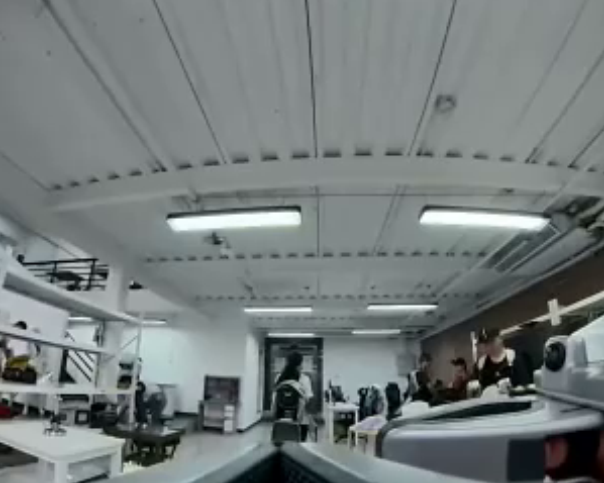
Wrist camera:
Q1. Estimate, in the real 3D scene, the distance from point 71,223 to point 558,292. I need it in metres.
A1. 6.26 m.

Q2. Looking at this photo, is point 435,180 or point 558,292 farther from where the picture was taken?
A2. Point 558,292.

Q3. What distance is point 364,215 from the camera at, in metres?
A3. 3.27 m.

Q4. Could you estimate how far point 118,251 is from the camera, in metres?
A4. 3.74 m.

